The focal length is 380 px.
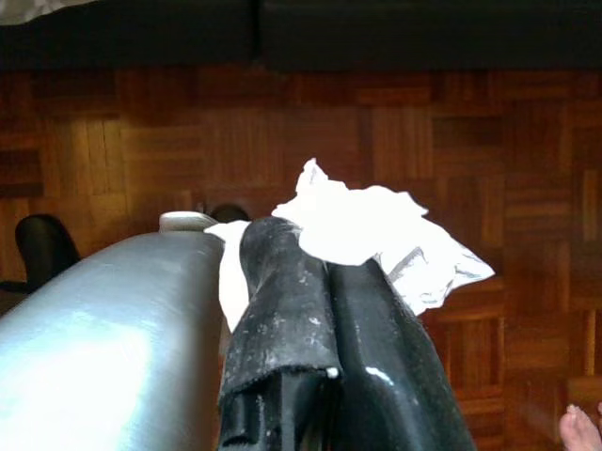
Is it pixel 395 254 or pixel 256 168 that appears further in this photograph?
pixel 256 168

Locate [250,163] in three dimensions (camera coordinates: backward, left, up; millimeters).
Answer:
(-664, 89, 106)

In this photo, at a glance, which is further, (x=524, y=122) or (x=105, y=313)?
(x=524, y=122)

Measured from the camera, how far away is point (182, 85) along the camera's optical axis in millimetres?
644

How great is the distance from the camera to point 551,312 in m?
0.750

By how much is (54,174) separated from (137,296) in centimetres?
64.3

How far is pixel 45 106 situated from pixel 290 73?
42.2 cm

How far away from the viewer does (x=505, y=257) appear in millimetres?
732

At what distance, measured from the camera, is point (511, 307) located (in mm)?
744

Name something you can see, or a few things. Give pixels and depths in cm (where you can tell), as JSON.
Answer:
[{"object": "crumpled white tissue", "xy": [362, 230]}, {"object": "brown wood floor", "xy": [133, 141], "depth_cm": 65.0}]

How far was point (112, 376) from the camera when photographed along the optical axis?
9.9cm

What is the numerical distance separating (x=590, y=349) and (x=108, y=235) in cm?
96.1

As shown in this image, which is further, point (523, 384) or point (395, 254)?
point (523, 384)

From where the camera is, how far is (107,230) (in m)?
0.658

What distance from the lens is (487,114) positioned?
70.0 centimetres

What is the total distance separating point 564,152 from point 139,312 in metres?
0.840

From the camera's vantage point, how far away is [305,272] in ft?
0.204

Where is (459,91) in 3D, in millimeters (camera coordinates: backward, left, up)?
(-691, -293, 243)
